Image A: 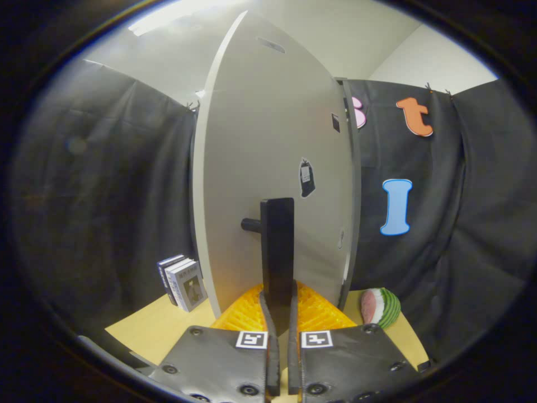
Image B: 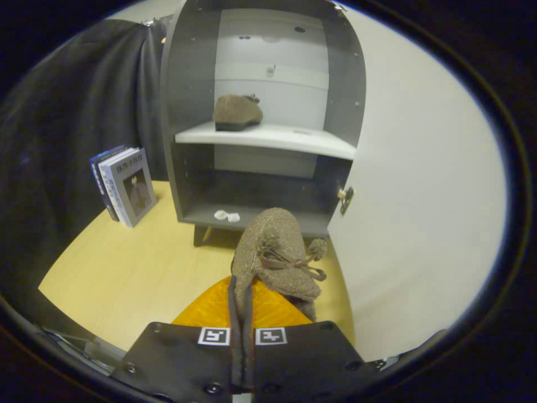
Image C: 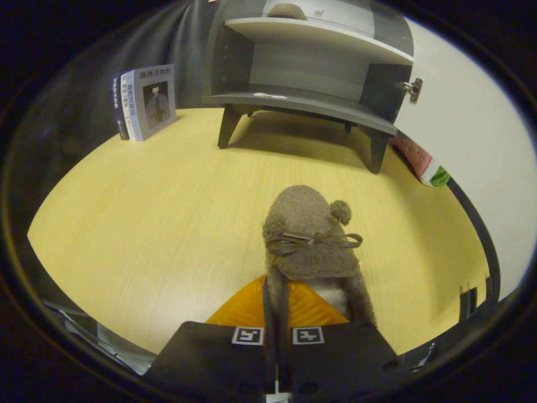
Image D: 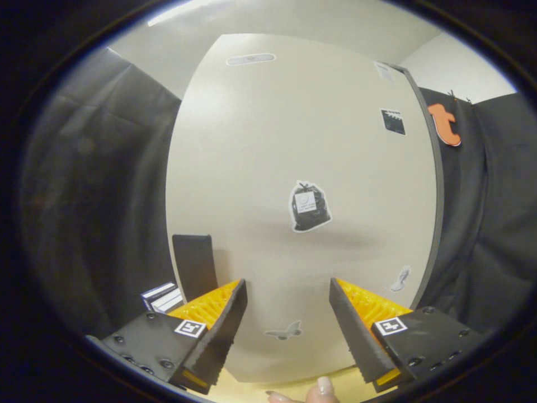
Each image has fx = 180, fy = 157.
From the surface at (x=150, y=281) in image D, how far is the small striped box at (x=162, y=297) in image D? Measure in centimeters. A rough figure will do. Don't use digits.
Thirty-two centimetres
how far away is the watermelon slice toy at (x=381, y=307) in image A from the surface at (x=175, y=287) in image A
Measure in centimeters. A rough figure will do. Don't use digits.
Seventy-seven centimetres
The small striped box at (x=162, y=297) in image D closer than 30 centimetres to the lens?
No
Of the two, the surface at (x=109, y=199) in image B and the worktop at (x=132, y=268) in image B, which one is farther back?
The surface at (x=109, y=199) in image B
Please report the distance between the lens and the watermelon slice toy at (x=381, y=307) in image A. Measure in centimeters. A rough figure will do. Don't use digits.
Forty-four centimetres
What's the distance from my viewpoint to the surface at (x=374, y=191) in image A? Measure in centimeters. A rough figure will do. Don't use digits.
Sixty-nine centimetres
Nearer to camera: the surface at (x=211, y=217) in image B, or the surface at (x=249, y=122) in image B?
The surface at (x=249, y=122) in image B
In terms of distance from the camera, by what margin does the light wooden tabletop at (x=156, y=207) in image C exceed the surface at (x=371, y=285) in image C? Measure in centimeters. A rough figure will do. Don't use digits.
Six centimetres
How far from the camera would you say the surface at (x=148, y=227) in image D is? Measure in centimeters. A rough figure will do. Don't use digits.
Seventy centimetres
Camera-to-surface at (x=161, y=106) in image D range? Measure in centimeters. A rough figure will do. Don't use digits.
Sixty-six centimetres
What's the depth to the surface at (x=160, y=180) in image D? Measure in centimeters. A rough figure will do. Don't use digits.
Seventy-six centimetres
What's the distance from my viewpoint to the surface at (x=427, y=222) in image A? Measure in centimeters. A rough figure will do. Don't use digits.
Fifty-nine centimetres
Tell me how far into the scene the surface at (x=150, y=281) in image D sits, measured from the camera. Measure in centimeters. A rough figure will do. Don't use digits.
Sixty-four centimetres
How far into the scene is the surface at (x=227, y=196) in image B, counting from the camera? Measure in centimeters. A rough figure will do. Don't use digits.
Forty-six centimetres
